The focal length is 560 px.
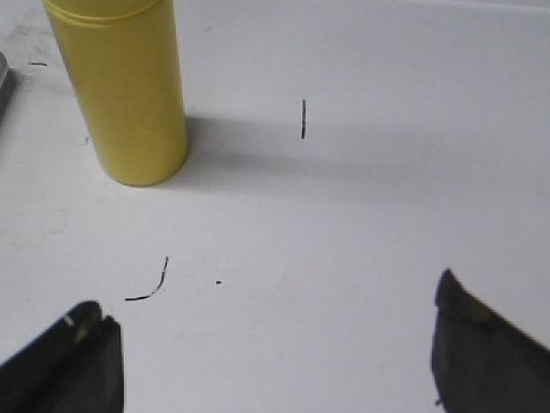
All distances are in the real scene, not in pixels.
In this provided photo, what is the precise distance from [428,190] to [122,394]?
318 millimetres

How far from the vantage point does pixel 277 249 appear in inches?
14.41

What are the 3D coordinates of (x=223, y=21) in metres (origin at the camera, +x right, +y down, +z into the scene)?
(-0.044, -0.158, 0.471)

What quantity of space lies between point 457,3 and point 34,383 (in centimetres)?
51.0

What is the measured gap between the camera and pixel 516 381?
0.08 metres

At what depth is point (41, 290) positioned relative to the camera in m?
0.34

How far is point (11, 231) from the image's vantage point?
0.36m

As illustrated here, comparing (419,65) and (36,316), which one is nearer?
(36,316)

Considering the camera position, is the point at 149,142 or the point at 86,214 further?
the point at 86,214

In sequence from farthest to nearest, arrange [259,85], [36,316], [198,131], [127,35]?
1. [259,85]
2. [198,131]
3. [36,316]
4. [127,35]

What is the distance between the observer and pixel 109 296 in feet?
1.12

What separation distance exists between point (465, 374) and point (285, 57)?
1.269ft

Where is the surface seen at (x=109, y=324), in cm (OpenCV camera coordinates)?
(-3.2, 2.3, 11.0)

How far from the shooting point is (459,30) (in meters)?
0.49

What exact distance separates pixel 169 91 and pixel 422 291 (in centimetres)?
19.9

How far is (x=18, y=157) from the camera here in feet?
1.26

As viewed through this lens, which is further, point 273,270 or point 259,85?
point 259,85

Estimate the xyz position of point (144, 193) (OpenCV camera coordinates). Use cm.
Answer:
(-8.9, -0.9, 37.9)

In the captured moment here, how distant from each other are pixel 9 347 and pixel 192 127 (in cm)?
18.7

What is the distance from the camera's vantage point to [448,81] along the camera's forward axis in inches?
17.91

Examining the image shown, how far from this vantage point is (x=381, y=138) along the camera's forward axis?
0.42 m

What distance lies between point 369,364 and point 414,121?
19.3 centimetres

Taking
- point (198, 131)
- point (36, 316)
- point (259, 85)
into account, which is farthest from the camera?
point (259, 85)
